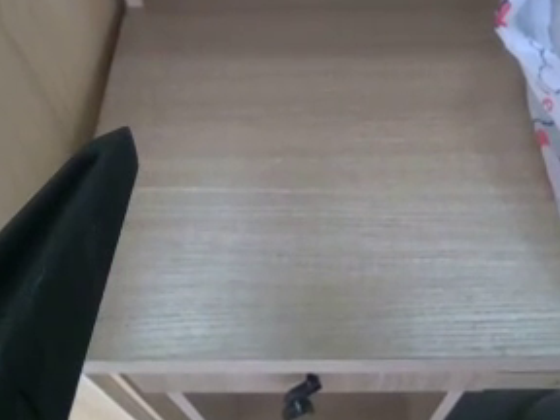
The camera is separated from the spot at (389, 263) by 17.7 inches.
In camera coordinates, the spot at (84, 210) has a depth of 4.2 inches.
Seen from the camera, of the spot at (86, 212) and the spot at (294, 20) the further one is the spot at (294, 20).
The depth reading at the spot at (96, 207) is 4.4 inches.
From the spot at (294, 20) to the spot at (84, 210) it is 19.6 inches.
